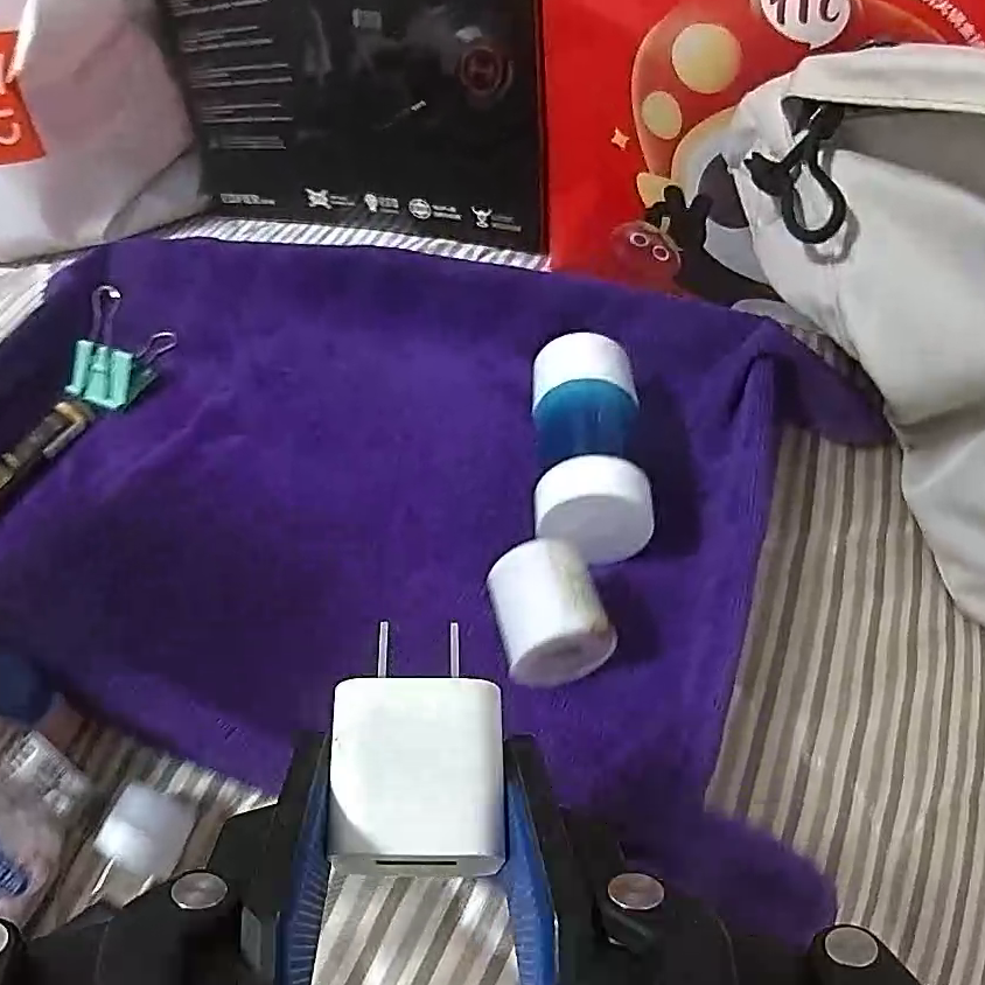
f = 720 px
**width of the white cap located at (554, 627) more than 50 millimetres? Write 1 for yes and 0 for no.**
0

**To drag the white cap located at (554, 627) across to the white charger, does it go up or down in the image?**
down

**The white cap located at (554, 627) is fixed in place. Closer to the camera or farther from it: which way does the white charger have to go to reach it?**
farther

